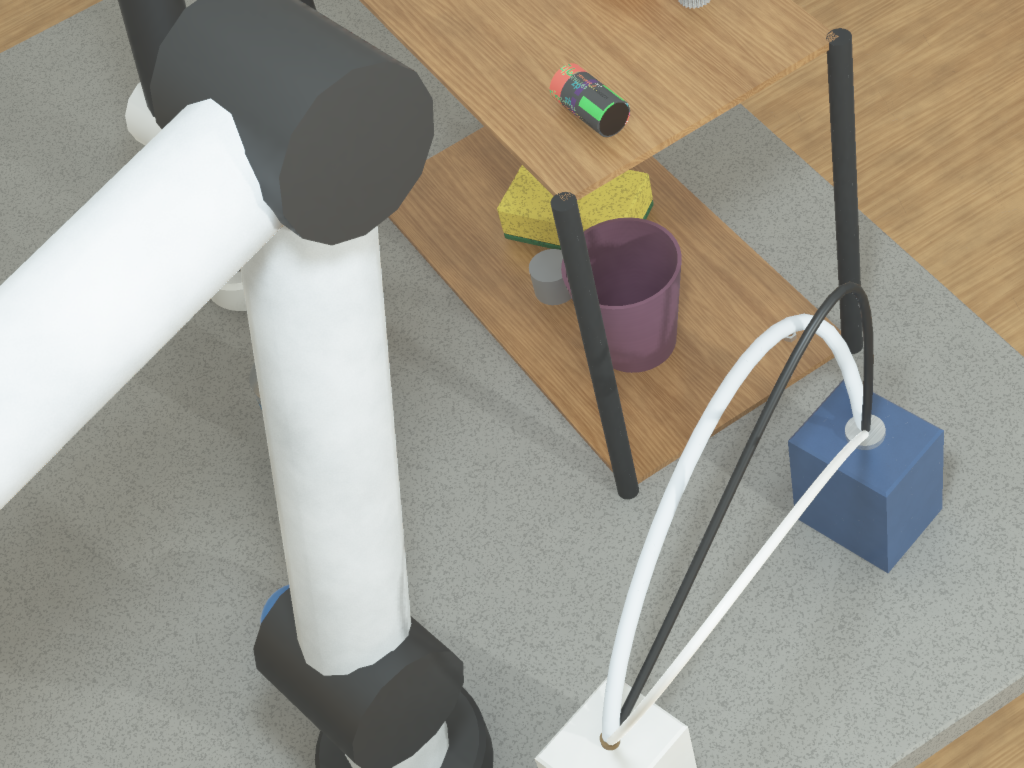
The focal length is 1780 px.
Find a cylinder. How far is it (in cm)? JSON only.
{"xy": [548, 277], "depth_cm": 143.2}
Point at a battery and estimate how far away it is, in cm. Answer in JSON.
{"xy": [589, 100], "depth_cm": 110.3}
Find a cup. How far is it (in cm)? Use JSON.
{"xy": [632, 278], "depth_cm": 140.5}
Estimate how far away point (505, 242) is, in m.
1.503
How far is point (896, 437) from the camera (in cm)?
120.1
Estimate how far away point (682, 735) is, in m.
1.121
